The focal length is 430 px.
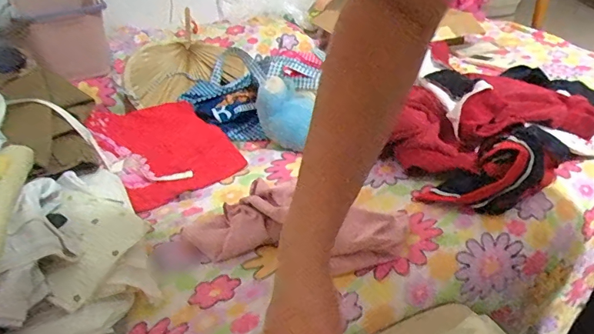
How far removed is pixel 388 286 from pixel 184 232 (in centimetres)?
30.6

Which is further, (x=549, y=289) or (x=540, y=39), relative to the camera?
(x=540, y=39)

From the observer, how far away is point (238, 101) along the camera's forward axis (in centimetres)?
103.1

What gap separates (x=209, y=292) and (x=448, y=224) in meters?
0.367

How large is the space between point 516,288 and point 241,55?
779mm

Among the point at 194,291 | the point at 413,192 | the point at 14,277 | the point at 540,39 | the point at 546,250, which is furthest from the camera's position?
the point at 540,39

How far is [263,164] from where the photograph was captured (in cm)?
86.2

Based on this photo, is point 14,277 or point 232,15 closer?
point 14,277

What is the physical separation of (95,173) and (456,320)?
1.950 ft

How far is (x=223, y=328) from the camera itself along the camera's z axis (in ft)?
1.738

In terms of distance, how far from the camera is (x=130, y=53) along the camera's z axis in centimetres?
109.1

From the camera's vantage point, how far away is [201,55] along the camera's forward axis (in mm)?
1108

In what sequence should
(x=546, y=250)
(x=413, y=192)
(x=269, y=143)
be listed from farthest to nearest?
1. (x=269, y=143)
2. (x=413, y=192)
3. (x=546, y=250)

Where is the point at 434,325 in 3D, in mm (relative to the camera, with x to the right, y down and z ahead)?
(170, 197, 536)

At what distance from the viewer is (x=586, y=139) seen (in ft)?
2.559

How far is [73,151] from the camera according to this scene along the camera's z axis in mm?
719

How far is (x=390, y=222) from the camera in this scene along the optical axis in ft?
1.968

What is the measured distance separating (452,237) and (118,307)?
464mm

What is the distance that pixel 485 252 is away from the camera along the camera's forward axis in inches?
24.63

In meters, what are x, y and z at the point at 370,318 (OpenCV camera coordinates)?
(0.094, 0.194, 0.554)

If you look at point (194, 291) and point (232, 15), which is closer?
point (194, 291)

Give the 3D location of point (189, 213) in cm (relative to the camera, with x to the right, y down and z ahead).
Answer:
(-18.5, 8.0, 74.4)

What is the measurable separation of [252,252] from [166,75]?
631 millimetres
